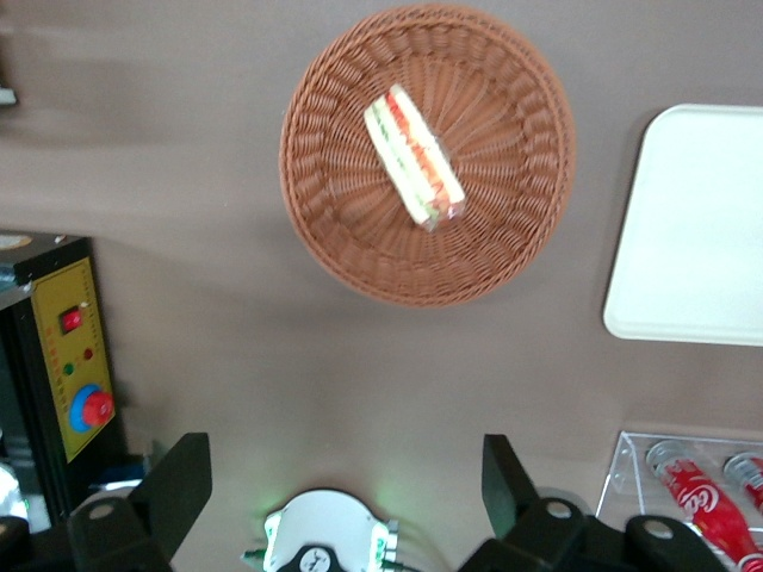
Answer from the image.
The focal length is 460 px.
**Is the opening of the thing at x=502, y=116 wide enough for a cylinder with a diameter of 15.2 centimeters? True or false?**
true

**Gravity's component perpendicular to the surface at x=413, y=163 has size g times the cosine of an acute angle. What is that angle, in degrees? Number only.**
43

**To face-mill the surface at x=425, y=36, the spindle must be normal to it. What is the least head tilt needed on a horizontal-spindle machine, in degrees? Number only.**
25

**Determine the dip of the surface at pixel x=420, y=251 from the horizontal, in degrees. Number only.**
4

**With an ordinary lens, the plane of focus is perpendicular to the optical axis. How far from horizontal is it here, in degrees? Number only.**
21

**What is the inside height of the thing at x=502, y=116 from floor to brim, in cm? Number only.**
4.6

